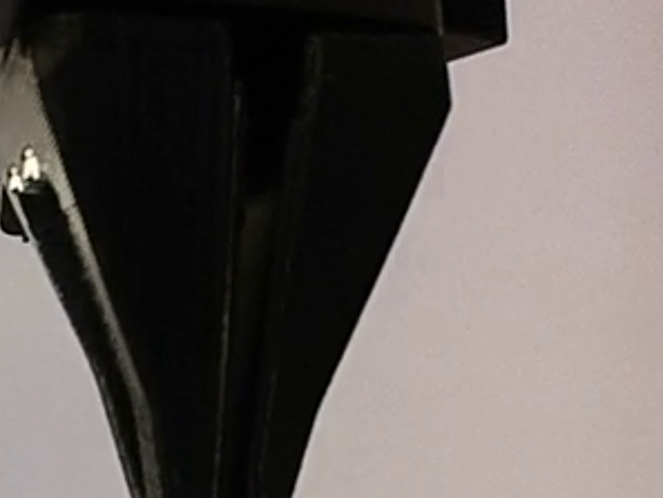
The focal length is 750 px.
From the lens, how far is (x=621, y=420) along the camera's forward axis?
0.54m

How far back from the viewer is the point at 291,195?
0.08 metres

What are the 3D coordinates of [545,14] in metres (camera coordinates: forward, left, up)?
(0.598, -0.182, 0.195)

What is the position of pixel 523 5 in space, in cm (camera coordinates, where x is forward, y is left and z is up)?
(60.1, -16.4, 20.3)

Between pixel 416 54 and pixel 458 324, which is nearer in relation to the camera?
pixel 416 54

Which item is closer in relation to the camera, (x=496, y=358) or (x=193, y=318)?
(x=193, y=318)

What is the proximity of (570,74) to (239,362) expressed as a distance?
1.840ft

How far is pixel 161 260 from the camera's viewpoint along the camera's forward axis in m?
0.07

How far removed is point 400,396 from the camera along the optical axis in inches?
22.42

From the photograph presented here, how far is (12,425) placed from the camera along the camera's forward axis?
0.61 meters

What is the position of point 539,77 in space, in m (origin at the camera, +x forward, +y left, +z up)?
(0.590, -0.170, 0.140)

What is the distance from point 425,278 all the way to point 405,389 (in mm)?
87

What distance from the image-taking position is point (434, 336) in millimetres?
573

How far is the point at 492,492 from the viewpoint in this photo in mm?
549

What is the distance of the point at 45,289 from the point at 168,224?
1.959 feet

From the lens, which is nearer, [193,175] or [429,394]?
[193,175]

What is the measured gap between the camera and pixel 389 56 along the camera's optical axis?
0.08 metres

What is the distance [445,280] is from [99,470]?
325mm

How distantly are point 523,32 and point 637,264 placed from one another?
0.21 m

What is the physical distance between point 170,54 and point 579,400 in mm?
541

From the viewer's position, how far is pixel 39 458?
0.60m
